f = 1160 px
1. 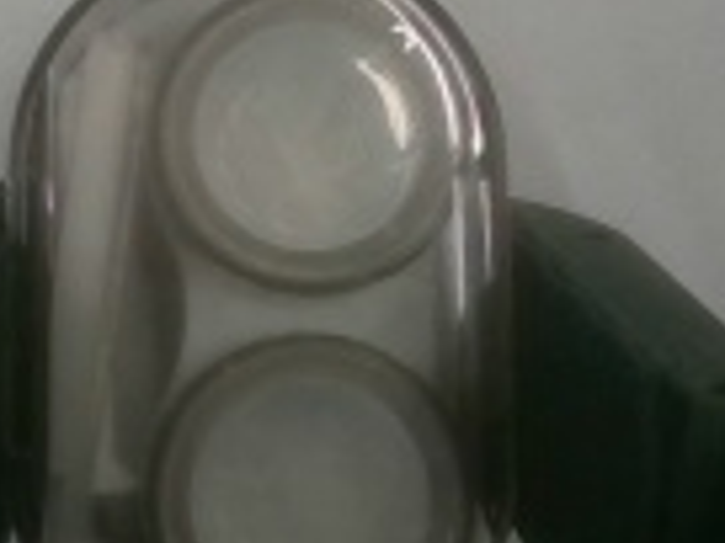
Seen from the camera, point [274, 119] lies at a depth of 3in.
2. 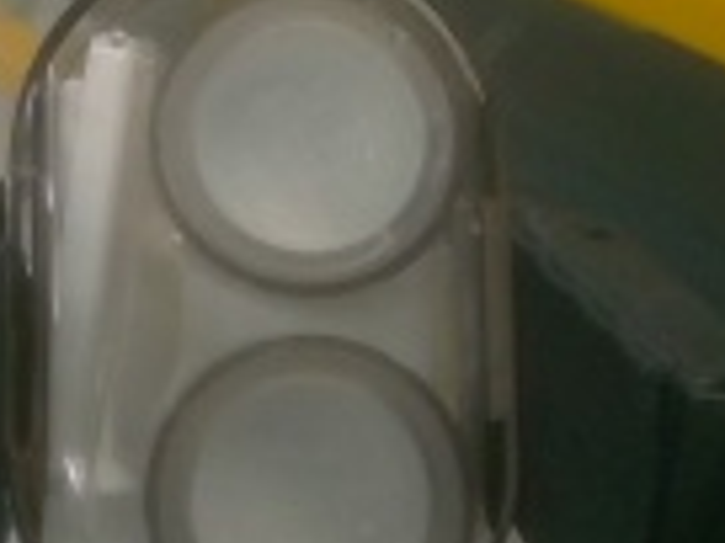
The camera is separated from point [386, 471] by 3in.
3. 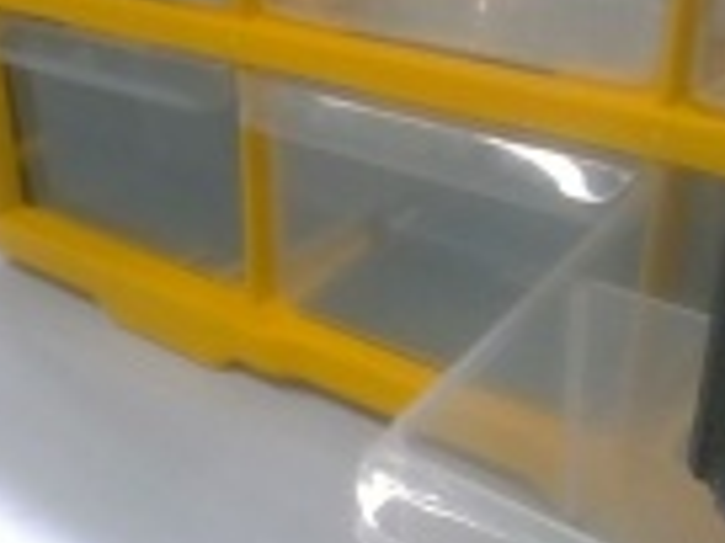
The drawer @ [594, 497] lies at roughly 11in from the camera.
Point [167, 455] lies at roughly 14in from the camera.
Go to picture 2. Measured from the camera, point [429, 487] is 3in away.
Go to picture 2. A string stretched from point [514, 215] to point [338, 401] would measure 1in.
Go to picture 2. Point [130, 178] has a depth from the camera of 3in.
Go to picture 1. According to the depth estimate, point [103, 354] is 3in from the camera.
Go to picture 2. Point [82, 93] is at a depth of 3in.
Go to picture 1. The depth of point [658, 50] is 5in.
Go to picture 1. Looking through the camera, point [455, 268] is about 3in away.
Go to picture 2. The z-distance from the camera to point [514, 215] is 4in.
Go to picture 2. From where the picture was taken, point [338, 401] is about 3in away.
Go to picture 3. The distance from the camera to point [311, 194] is 14in.
